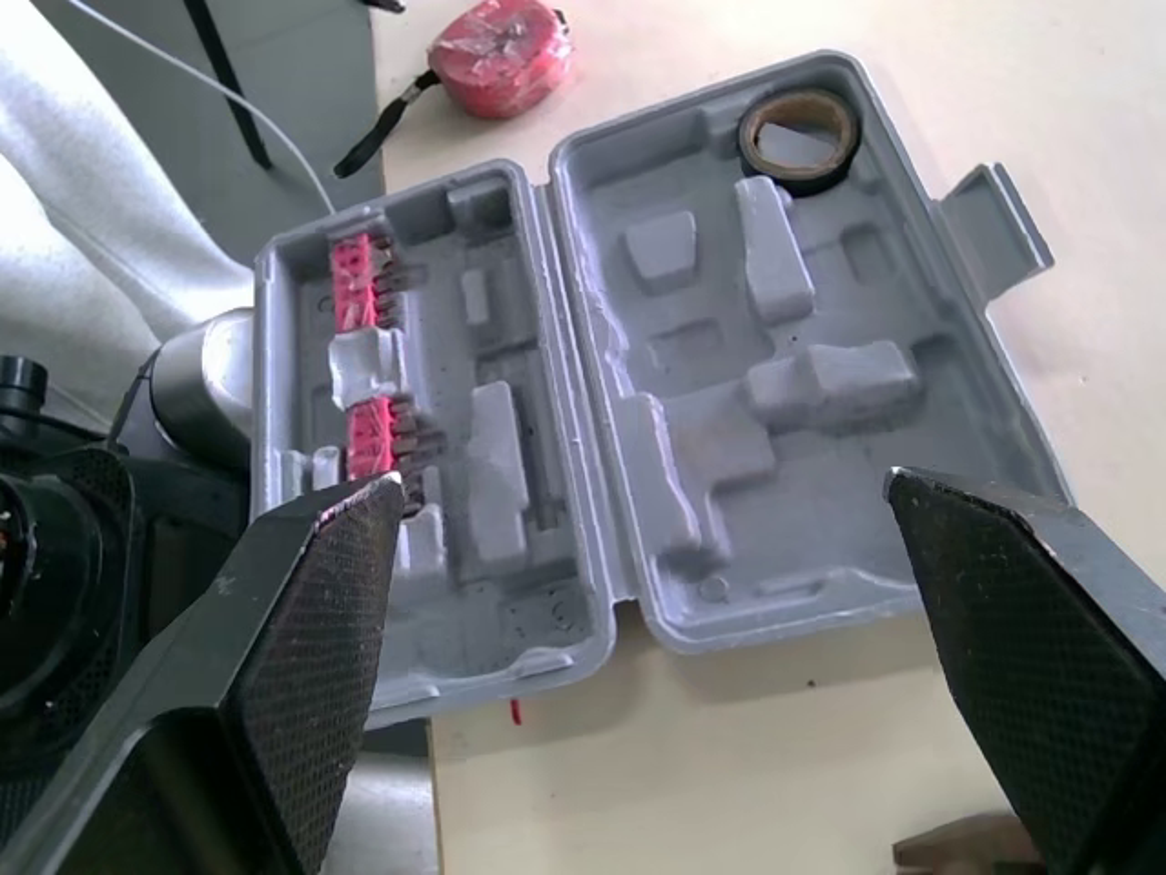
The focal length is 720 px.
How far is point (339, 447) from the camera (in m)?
0.264
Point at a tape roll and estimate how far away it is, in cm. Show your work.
Location: (811, 108)
Edges: (738, 143), (859, 143)
Size in the image = 859 − 738 = 121 px
Real size ≈ 4.2 cm
Distance = focal length × real size ÷ size in the image = 720 × 4.2 ÷ 121 = 25.0 cm
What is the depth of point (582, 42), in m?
0.325
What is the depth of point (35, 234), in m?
0.554
